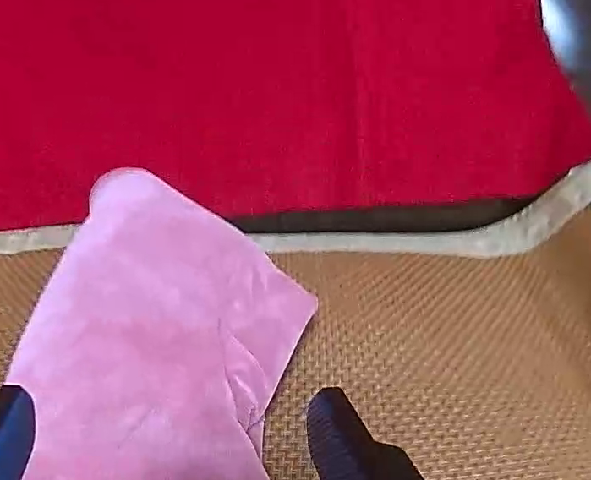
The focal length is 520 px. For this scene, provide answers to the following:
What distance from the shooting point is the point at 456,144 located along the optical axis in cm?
63.7

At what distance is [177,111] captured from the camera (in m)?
0.63

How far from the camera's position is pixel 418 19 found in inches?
24.75

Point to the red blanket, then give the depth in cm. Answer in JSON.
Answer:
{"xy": [157, 23], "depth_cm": 62.2}

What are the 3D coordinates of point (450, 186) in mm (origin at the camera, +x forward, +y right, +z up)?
(640, 198, 66)

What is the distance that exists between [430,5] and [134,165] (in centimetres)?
44.9

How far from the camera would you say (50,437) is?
0.25 metres

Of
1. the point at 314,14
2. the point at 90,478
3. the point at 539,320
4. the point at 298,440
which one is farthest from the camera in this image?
the point at 314,14

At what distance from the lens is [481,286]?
53.1 cm

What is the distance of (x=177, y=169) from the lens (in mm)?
641

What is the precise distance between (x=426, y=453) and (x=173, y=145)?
466 mm

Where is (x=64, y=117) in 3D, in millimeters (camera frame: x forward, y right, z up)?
(634, -301, 166)

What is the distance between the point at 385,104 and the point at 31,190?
0.48m

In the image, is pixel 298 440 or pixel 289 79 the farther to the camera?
pixel 289 79

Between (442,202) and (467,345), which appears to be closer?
(467,345)

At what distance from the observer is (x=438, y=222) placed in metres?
0.65

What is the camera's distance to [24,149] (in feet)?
2.08

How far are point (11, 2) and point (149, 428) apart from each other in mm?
652

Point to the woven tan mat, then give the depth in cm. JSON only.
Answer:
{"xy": [538, 335], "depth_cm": 46.5}
